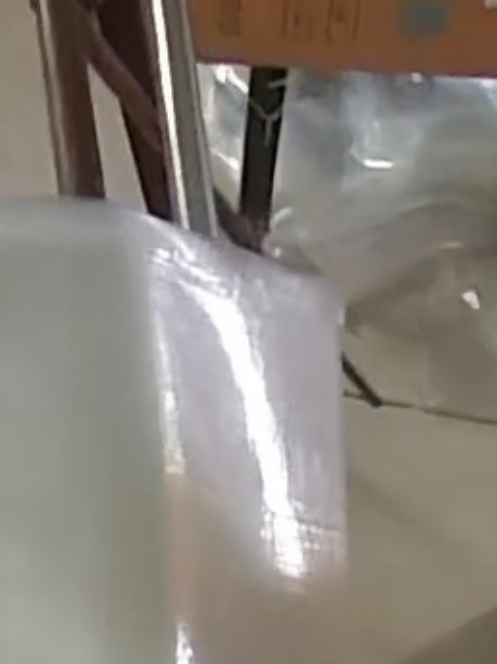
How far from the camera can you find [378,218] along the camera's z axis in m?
1.416

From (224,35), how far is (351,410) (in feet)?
1.489

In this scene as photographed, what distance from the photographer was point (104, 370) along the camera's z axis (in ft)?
1.306

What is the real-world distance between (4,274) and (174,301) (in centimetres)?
6.4

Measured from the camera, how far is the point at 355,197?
4.668 ft

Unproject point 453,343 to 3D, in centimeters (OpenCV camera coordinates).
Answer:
(23.7, 1.5, 137.9)

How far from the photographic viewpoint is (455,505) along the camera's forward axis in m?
1.280

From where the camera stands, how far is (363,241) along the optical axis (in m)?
1.408

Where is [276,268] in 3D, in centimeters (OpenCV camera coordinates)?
(1.1, -2.5, 47.4)

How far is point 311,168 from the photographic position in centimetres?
143.4

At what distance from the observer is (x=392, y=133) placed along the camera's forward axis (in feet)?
4.971

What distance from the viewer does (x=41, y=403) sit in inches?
15.16

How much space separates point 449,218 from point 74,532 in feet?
3.674

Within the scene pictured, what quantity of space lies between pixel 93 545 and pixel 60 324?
3.05 inches

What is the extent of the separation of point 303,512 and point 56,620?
0.387 ft

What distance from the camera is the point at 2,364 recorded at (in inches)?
15.25

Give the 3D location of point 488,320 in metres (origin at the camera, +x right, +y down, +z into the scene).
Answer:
(0.281, -0.012, 1.403)

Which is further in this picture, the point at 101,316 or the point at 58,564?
the point at 101,316
